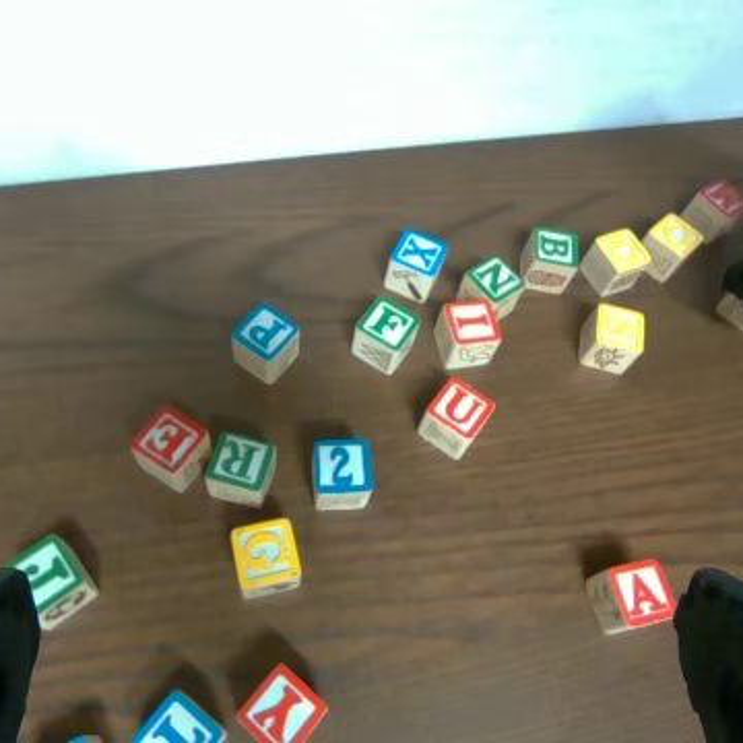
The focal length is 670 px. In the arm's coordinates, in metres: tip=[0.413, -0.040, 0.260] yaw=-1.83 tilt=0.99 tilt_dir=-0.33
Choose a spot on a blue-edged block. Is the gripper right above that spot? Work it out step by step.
Blue-edged block: at (178, 711)
Where the gripper would land: (288, 711)
Gap right in the image ≈ -0.049 m
Gap up in the image ≈ 0.000 m
Image right, in the arm's axes = (cos(yaw), sin(yaw)) = (cos(-1.83), sin(-1.83)) = (-0.256, -0.967)
Image up, in the arm's axes = (-sin(yaw), cos(yaw)) = (0.967, -0.256)
Move = gap right × image right + gap up × image up = -0.049 × (-0.256, -0.967) + 0.000 × (0.967, -0.256) = (0.013, 0.047) m
New position = tip + move = (0.413, -0.040) + (0.013, 0.047) = (0.426, 0.007) m
Distance to move = √(0.013² + 0.047²) = 0.049 m
Lined up (within 0.02 m)? 0.049 ≥ 0.02, so no
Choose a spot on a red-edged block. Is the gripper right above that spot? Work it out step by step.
Red-edged block: at (170, 446)
Where the gripper would land: (288, 711)
Gap right in the image ≈ -0.069 m
Gap up in the image ≈ 0.123 m
Image right, in the arm's axes = (cos(yaw), sin(yaw)) = (cos(-1.83), sin(-1.83)) = (-0.256, -0.967)
Image up, in the arm's axes = (-sin(yaw), cos(yaw)) = (0.967, -0.256)
Move = gap right × image right + gap up × image up = -0.069 × (-0.256, -0.967) + 0.123 × (0.967, -0.256) = (0.137, 0.035) m
New position = tip + move = (0.413, -0.040) + (0.137, 0.035) = (0.550, -0.005) m
Distance to move = √(0.137² + 0.035²) = 0.141 m
Lined up (within 0.02 m)? 0.141 ≥ 0.02, so no
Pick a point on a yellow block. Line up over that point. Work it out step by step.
Yellow block: at (620, 322)
Where the gripper would land: (288, 711)
Gap right in the image ≈ 0.194 m
Gap up in the image ≈ 0.218 m
Image right, in the arm's axes = (cos(yaw), sin(yaw)) = (cos(-1.83), sin(-1.83)) = (-0.256, -0.967)
Image up, in the arm's axes = (-sin(yaw), cos(yaw)) = (0.967, -0.256)
Move = gap right × image right + gap up × image up = 0.194 × (-0.256, -0.967) + 0.218 × (0.967, -0.256) = (0.161, -0.243) m
New position = tip + move = (0.413, -0.040) + (0.161, -0.243) = (0.574, -0.283) m
Distance to move = √(0.161² + (-0.243)²) = 0.291 m
Lined up before moving (within 0.02 m)? 0.291 ≥ 0.02, so no
